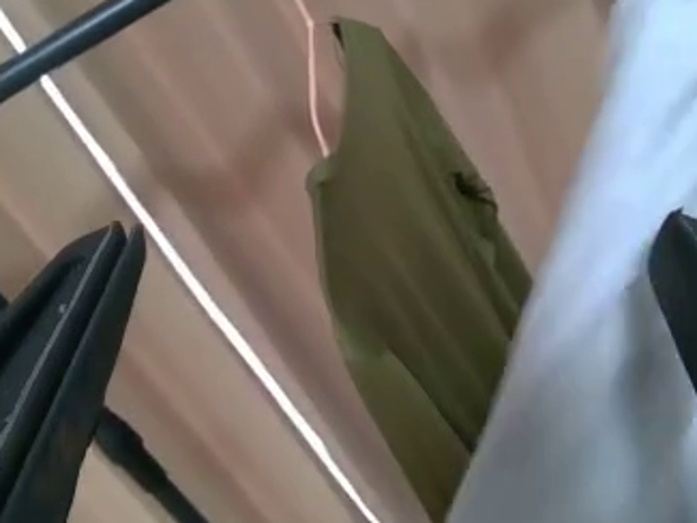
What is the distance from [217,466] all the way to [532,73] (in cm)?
66.3

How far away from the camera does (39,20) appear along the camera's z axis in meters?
0.637

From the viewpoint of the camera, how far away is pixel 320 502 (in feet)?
3.464

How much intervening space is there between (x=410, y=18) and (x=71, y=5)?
352 mm

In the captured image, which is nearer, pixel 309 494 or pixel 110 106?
pixel 110 106

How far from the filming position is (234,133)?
2.576ft

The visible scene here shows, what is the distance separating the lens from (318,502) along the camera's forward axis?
1.056m

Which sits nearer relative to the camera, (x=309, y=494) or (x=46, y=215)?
(x=46, y=215)

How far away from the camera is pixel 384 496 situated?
112.4cm

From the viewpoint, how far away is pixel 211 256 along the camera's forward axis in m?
0.827

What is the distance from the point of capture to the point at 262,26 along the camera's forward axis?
745 millimetres

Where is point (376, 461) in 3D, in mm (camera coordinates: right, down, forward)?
(42, 310, 1074)

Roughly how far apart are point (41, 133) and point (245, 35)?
0.233 metres

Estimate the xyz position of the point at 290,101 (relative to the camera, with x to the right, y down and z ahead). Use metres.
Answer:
(-0.067, -0.183, 0.797)

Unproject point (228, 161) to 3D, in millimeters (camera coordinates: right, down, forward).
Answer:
(-138, -114, 794)

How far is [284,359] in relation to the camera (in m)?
0.929

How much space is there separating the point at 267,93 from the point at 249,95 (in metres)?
0.020

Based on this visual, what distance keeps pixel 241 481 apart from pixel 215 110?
520 millimetres

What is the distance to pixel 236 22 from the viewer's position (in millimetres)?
736

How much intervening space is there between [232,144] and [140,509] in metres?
0.509
